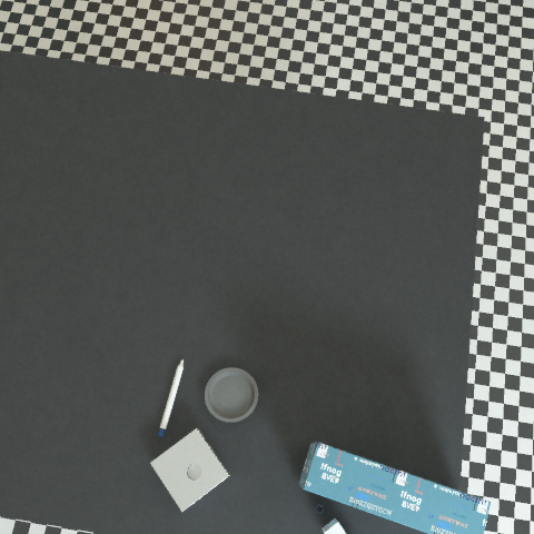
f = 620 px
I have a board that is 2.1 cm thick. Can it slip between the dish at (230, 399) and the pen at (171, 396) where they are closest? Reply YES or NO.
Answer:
YES.
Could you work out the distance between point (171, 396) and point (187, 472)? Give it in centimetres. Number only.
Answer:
9.3
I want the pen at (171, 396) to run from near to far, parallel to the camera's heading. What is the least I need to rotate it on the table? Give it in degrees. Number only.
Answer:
16
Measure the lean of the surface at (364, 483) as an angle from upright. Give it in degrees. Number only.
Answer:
90
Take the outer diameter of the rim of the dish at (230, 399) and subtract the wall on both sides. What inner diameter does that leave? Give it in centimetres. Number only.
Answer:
5.9
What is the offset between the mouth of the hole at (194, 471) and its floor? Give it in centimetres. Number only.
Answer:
0.9
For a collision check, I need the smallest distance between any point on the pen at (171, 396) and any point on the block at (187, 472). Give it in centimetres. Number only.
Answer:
1.8
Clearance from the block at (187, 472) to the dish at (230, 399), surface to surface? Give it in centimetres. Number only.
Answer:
2.4
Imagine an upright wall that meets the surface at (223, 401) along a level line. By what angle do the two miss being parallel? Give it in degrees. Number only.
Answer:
90
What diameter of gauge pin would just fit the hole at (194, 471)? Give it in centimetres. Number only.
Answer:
1.8
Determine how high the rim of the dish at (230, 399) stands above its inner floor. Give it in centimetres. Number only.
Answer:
0.8
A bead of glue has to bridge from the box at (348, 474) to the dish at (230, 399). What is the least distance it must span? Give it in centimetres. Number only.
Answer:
8.1
